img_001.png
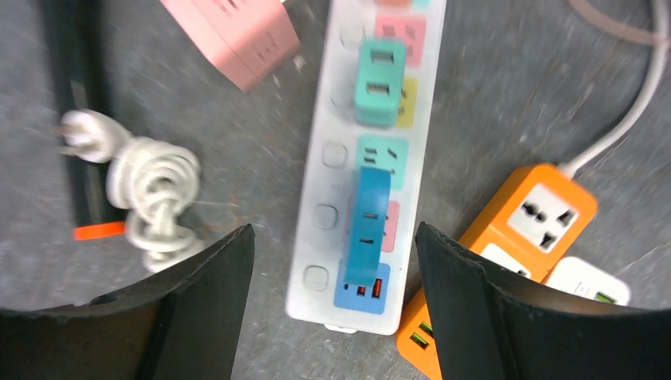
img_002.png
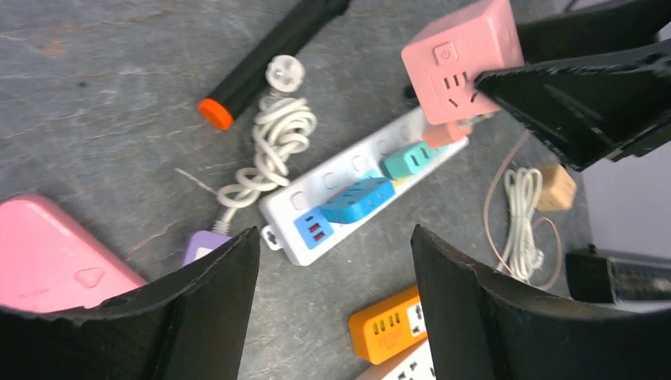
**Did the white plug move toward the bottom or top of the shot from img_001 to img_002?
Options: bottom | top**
top

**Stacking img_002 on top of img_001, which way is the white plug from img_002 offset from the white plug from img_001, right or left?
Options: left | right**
right

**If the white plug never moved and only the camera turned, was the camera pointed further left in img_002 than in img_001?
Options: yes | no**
yes

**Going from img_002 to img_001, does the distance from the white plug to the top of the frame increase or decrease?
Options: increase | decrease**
increase

